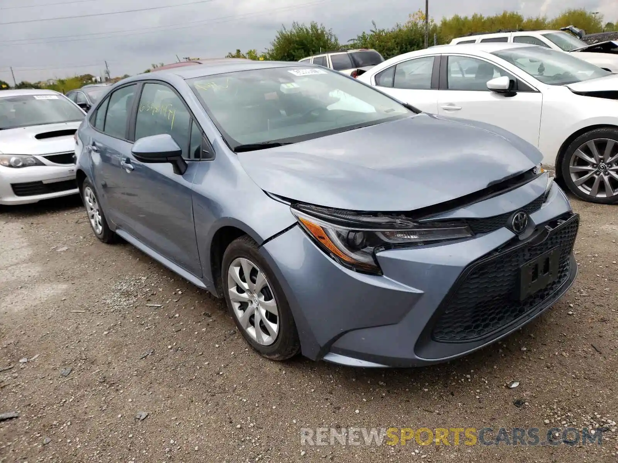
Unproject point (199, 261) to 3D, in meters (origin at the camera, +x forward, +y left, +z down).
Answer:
(3.03, 0.66, 0.18)

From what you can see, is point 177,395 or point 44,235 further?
point 44,235

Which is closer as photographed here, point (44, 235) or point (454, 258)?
point (454, 258)

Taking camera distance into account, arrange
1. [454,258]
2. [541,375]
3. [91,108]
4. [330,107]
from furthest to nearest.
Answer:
[91,108]
[330,107]
[541,375]
[454,258]

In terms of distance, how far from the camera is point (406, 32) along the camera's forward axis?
35.3 meters

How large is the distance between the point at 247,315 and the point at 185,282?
1.35 meters

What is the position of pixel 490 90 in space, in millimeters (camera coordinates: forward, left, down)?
(5242, -1905, -1483)

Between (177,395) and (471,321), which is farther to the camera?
(177,395)

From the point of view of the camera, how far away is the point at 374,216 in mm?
2137

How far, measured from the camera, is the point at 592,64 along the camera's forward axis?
5641 millimetres

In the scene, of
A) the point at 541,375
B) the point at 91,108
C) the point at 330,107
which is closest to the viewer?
the point at 541,375

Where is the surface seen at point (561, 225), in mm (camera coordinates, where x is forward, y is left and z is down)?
(2420, -1224, -31)

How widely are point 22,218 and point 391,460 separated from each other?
19.8ft

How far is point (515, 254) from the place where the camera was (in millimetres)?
2193

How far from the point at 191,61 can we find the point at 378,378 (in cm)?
619

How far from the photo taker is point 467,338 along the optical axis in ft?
7.20

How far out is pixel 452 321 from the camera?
216 cm

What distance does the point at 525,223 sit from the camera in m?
2.26

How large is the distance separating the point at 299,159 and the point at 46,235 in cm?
419

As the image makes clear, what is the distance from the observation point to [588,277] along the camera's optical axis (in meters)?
3.30

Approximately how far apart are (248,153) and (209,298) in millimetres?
1332

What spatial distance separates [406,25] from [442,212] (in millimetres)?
37738

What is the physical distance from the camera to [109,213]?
4.40 meters
